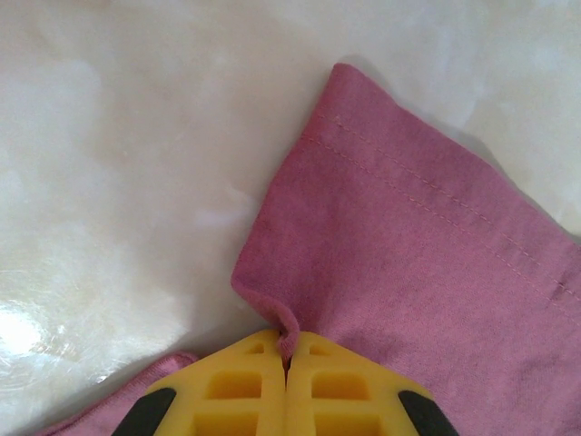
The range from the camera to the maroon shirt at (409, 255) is 10.7 centimetres.
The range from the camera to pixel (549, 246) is 11.5 centimetres.
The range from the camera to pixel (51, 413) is 9.9 centimetres.
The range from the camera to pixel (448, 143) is 10.2 centimetres.
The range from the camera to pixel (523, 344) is 12.1 centimetres.
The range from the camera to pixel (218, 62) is 8.9 centimetres.
